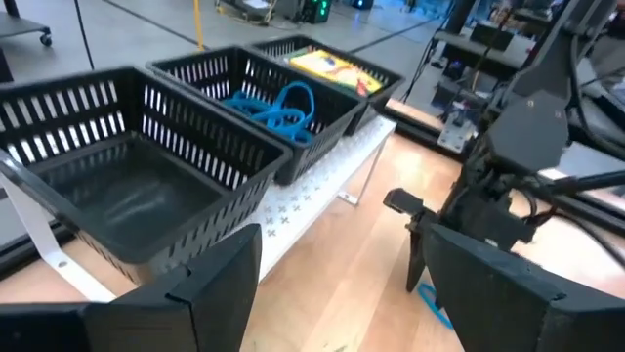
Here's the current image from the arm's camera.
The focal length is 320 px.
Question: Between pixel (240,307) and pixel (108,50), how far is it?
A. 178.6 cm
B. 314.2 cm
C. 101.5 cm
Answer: B

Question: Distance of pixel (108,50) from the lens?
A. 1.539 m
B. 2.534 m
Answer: B

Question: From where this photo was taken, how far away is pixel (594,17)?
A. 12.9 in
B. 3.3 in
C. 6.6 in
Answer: A

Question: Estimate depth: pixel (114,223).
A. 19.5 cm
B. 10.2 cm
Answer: A

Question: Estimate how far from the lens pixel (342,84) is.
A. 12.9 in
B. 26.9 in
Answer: A

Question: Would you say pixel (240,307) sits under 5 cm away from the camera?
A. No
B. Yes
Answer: A

